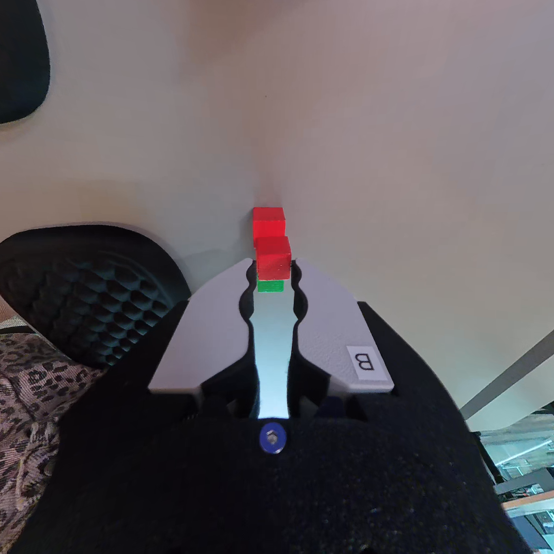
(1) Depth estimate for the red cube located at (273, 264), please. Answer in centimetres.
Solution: That's 13.9cm.
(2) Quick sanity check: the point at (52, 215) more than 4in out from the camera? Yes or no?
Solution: Yes.
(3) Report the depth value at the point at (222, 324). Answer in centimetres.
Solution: Approximately 8.3cm.
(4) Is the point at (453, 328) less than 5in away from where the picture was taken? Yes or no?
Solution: No.
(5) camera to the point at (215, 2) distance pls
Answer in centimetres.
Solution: 9.8cm or so.
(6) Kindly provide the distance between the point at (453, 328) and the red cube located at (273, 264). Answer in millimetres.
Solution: I get 253mm.
